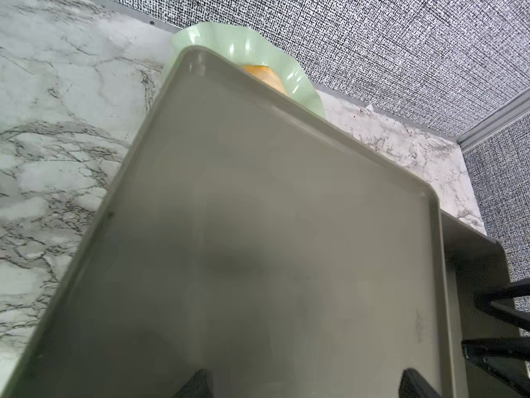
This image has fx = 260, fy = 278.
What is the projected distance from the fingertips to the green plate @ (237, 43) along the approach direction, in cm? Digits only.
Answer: 37.9
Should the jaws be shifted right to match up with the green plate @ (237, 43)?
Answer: no
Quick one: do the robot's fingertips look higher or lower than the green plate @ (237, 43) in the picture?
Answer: lower
